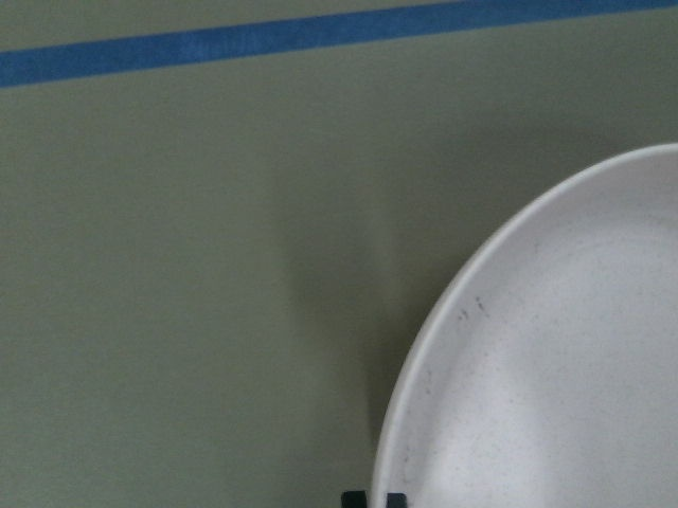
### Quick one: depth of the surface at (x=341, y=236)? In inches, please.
Seen from the camera, the surface at (x=341, y=236) lies at a depth of 6.7 inches.

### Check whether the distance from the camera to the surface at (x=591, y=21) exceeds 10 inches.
No

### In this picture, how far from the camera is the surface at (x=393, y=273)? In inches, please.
From the viewpoint of this photo, the surface at (x=393, y=273) is 6.9 inches away.

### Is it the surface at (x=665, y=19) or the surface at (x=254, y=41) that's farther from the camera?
Depth comparison of the surface at (x=665, y=19) and the surface at (x=254, y=41): the farther is the surface at (x=665, y=19).

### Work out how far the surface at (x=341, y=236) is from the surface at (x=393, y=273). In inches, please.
The surface at (x=393, y=273) lies at a distance from the surface at (x=341, y=236) of about 0.9 inches.

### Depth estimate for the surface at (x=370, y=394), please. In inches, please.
From the lens, the surface at (x=370, y=394) is about 7.0 inches away.

